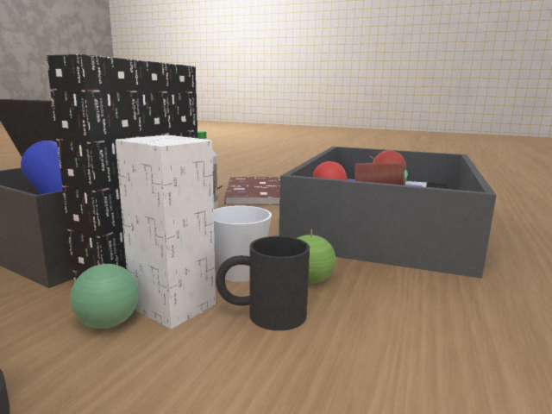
Question: For my depth test, please say which of the cup seen at column 238, row 235 and the book seen at column 253, row 191 is the farther object.
A: the cup
B: the book
Answer: B: the book

Question: How far from the camera would you say the ball seen at column 104, row 296 is?
A: 400mm
B: 85mm
C: 184mm
D: 39mm
Answer: A: 400mm

Question: Estimate how far from the lens the mug seen at column 272, row 282 is.
A: 916mm
B: 418mm
Answer: B: 418mm

Question: From this vantage point, how far off is the spot at pixel column 283, row 203?
A: 1040mm
B: 391mm
C: 638mm
Answer: C: 638mm

Question: Okay, the spot at pixel column 411, row 145 versus the spot at pixel column 109, row 206: which one's closer to the camera?
A: the spot at pixel column 109, row 206
B: the spot at pixel column 411, row 145
Answer: A: the spot at pixel column 109, row 206

Question: the camera and the spot at pixel column 72, row 258 more than 200mm apart?
A: Yes
B: No
Answer: A: Yes

